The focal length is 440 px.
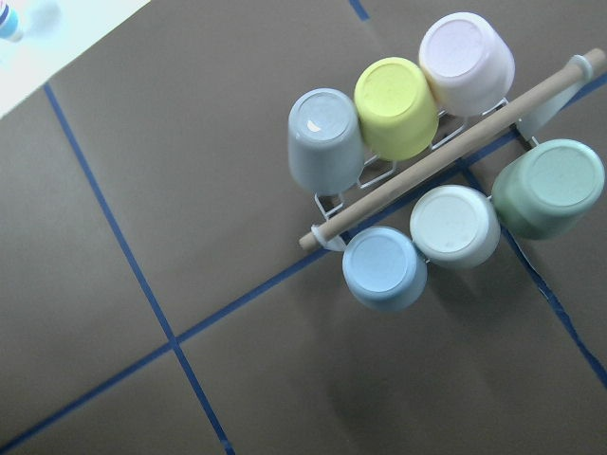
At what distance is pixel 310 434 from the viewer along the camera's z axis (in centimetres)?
50.7

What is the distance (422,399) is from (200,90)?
456 mm

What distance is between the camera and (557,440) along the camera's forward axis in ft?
1.481

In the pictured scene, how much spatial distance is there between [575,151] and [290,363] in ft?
1.185

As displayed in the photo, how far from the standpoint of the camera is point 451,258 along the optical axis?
0.335 meters

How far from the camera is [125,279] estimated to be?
0.572 m

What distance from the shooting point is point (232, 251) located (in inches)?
21.34

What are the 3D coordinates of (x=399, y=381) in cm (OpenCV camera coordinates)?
(10.6, 16.8, 48.9)

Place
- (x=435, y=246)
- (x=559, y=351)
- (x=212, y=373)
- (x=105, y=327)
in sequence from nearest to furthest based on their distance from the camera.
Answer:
1. (x=435, y=246)
2. (x=559, y=351)
3. (x=212, y=373)
4. (x=105, y=327)

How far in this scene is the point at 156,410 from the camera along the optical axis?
1.811 feet

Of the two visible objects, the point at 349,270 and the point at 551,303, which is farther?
the point at 551,303

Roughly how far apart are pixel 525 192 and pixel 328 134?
0.156 m

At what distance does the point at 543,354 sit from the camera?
45.9 cm

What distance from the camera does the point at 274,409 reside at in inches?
20.42

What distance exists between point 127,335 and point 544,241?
1.664ft

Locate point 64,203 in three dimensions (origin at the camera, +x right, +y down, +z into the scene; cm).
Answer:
(-32.5, -3.6, 59.9)

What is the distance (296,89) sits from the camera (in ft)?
1.759

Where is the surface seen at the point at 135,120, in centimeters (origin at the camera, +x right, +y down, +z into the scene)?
(-22.3, -14.4, 58.2)

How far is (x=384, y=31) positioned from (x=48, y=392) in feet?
2.070

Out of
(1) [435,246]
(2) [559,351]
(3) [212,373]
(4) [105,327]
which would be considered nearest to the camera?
(1) [435,246]

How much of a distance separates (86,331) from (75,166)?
0.222m

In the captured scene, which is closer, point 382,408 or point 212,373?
point 382,408

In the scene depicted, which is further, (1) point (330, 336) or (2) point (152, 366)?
(2) point (152, 366)
